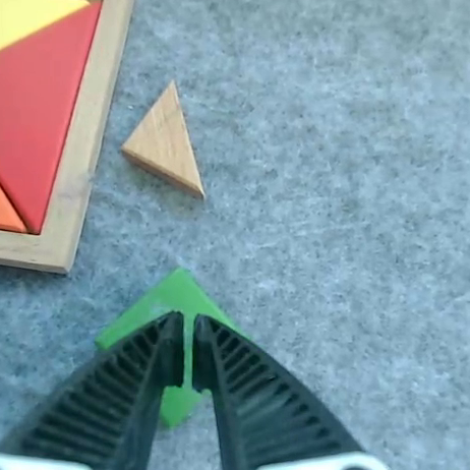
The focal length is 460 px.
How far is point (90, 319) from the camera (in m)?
0.149
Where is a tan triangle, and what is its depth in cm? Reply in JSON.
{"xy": [158, 147], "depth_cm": 16.0}
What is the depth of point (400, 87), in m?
0.184
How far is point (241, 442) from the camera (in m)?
0.081
